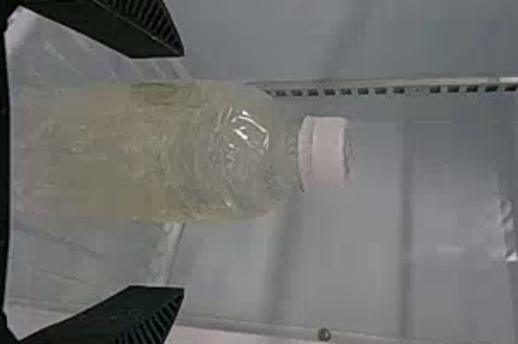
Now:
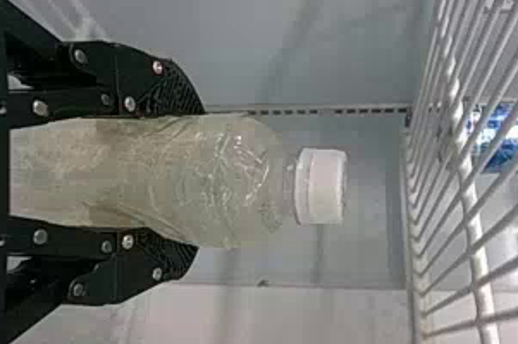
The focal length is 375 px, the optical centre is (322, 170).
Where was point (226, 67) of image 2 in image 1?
[282, 20]
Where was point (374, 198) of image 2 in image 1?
[486, 215]
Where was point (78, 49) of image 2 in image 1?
moved
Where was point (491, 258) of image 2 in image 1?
out of view
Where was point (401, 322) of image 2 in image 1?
out of view
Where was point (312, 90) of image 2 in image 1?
[402, 55]
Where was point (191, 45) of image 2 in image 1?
out of view
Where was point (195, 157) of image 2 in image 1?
moved
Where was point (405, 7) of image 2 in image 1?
out of view
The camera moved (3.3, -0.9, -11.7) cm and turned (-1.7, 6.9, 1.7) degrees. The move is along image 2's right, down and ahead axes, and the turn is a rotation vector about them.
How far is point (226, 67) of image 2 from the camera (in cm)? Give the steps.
Same point in image 1: (282, 20)
Lens distortion: small
With the camera's turn undone = (282, 20) rotated by (1.7, -6.9, -1.7) degrees = (230, 6)
Parallax in y = 6 - 67 = -61 px
Pixels from centre = 6 - 170 = -164 px
Depth = (focal length × move down - pixels from centre × move ahead) / parallax = (375 × (-0.9) - (-164) × (-11.7)) / (-61) = (-337.5 - 1918.8) / (-61) = -2256.3 / (-61) = 37.0 cm
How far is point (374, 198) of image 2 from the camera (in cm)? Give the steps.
Same point in image 1: (486, 215)
Lens distortion: small
With the camera's turn undone = (486, 215) rotated by (1.7, -6.9, -1.7) degrees = (435, 198)
Parallax in x = 435 - 374 = 61 px
Pixels from centre = 435 - 322 = 113 px
Depth = (focal length × move right - pixels from centre × move ahead) / parallax = (375 × 3.3 - 113 × (-11.7)) / 61 = (1237.5 - (-1322.1)) / 61 = 2559.6 / 61 = 42.0 cm
